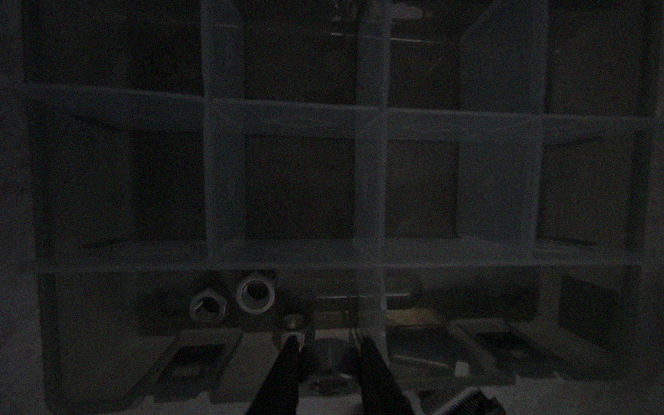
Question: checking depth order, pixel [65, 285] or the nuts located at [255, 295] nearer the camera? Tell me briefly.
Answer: Pixel [65, 285] is closest.

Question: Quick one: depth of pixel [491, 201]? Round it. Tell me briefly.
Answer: Roughly 13 cm.

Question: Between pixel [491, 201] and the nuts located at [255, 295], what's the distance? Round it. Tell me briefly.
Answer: approx 15 cm

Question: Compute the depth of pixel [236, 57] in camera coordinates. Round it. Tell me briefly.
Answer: About 13 cm.

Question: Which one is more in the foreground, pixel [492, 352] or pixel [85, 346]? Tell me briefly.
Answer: Pixel [85, 346], by the look of it.

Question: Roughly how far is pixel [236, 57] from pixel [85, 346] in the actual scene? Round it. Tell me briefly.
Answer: Straight line: 16 cm.

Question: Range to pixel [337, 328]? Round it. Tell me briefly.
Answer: Looks like 16 cm.

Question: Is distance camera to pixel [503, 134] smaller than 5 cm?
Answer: no

